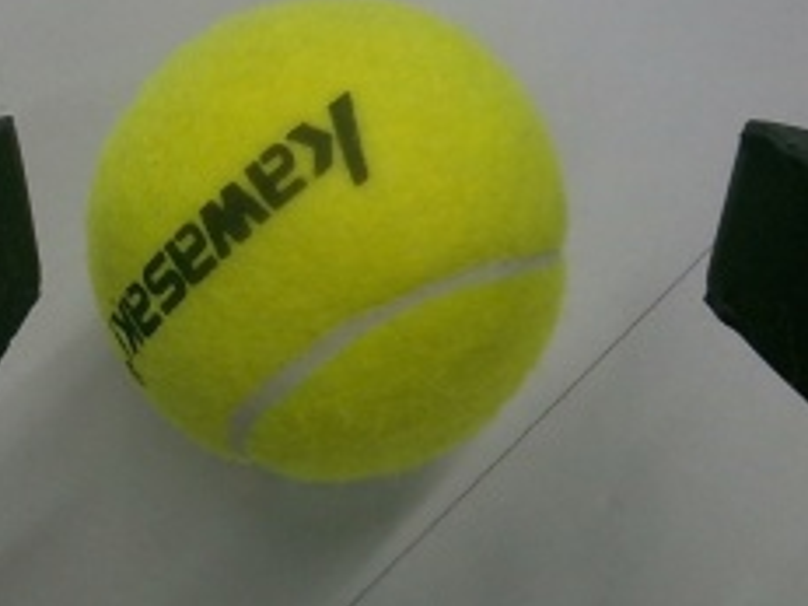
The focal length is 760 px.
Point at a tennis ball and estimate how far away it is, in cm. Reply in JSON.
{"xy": [330, 236], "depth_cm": 7.6}
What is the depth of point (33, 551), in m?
0.120
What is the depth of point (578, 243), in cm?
14.7
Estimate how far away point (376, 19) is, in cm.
8.5
